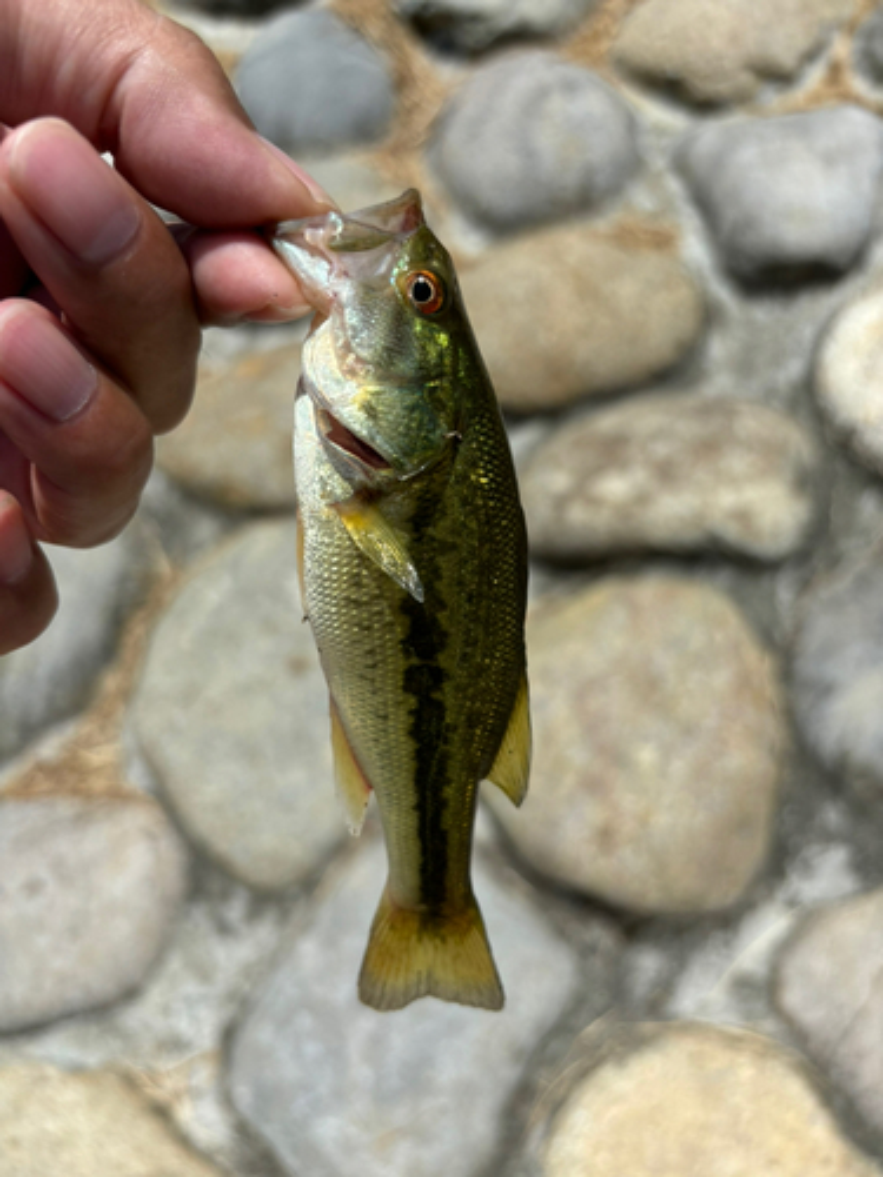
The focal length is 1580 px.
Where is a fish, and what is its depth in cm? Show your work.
Position in the image: (413, 580)
Edge pixels: (377, 205), (448, 996)
Size in the image = √((448 − 377)² + (996 − 205)²) = 794 px
True size ≈ 13.7 cm
Distance from the camera = focal length × true size ÷ size in the image = 1580 × 13.7 ÷ 794 = 27.3 cm
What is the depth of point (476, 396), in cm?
27.1
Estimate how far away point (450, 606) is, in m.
0.271
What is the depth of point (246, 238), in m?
0.293
